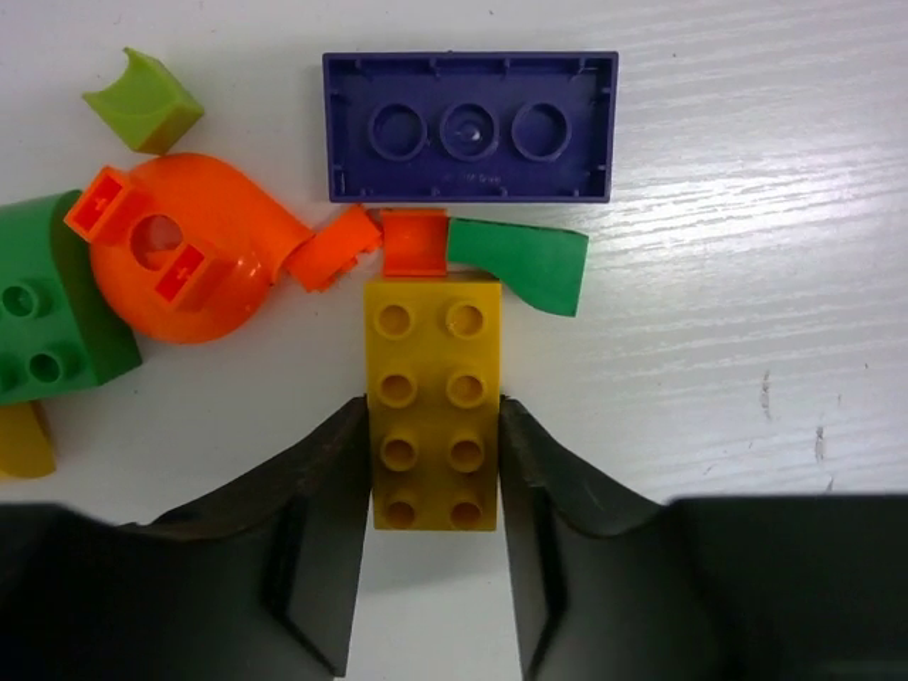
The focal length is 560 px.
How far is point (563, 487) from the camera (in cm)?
8.5
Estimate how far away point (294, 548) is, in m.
0.08
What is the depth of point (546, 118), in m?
0.12
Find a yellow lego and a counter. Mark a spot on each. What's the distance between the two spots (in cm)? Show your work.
Yellow lego: pixel (433, 383), depth ~ 13.0 cm
Counter: pixel (738, 353), depth ~ 14.3 cm
Difference in the image plane ~ 7.9 cm
Depth difference = 14.3 - 13.0 = 1.3 cm
Straight-line distance = sqrt(difference in the image plane**2 + depth difference**2) = sqrt(7.9**2 + 1.3**2) = 8.0 cm
